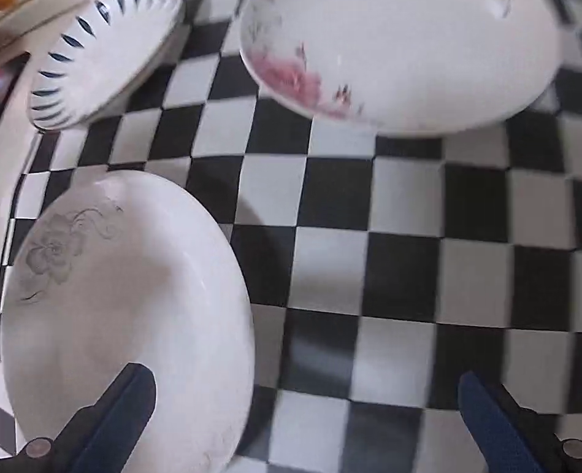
- the spot at (x=424, y=154) further than 0.5 m from cam
Yes or no?
- No
- the spot at (x=187, y=293) further than 0.4 m from cam
Yes or no?
- No
- the spot at (x=172, y=24) further than 0.14 m from cam
Yes or no?
- Yes
